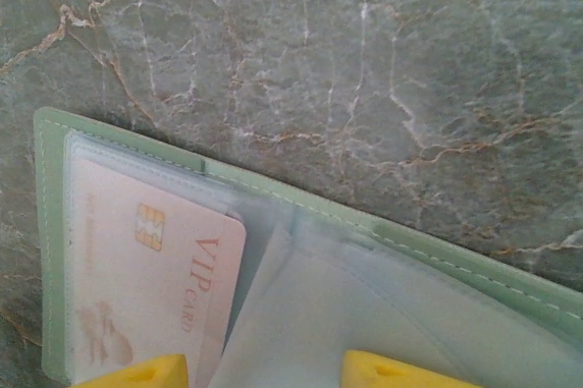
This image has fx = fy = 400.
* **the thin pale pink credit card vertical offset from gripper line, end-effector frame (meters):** up: 0.017
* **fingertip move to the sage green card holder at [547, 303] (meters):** right: 0.053, up: 0.026 and back: 0.009
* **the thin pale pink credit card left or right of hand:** left
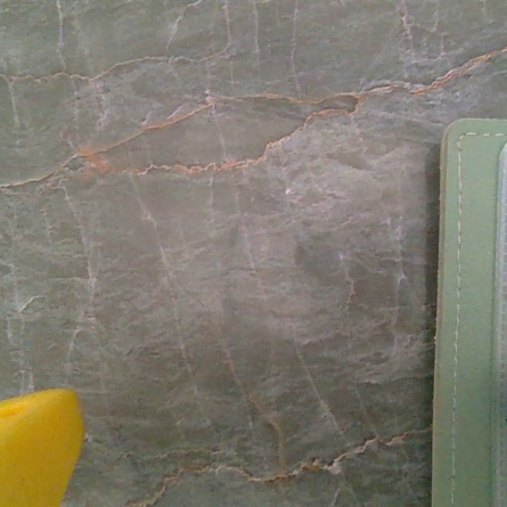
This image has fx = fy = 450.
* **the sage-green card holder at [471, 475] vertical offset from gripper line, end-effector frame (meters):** down: 0.022
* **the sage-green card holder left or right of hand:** right
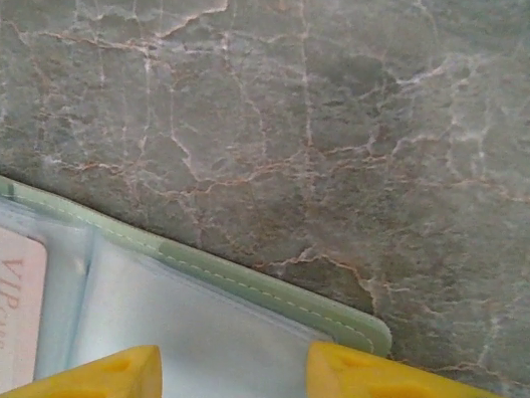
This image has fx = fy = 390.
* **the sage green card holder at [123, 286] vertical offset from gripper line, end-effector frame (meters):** up: 0.010
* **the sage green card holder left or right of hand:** left
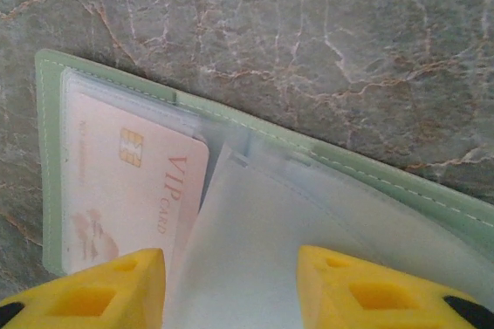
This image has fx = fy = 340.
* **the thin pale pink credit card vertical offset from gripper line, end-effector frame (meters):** up: 0.011
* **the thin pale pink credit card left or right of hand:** left
